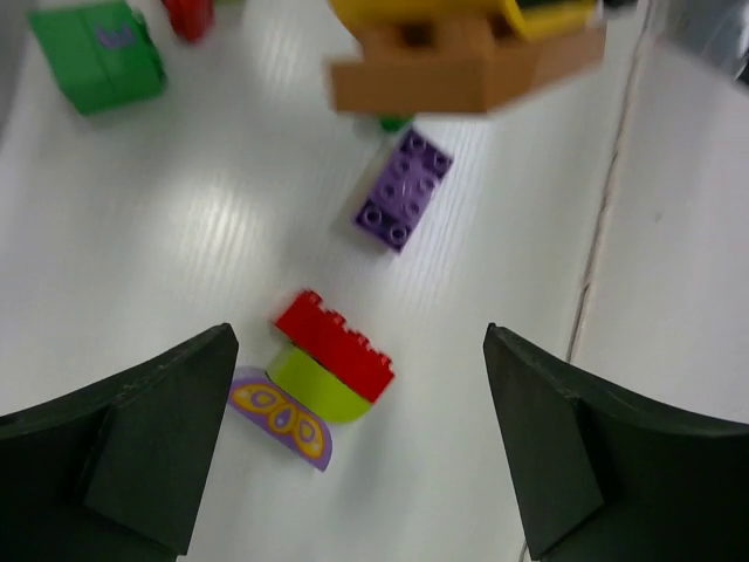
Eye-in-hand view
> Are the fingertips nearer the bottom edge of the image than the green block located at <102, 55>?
yep
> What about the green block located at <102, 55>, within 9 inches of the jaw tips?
yep
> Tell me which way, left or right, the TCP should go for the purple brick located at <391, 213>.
right
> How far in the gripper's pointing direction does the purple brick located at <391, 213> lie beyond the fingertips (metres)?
roughly 0.099 metres
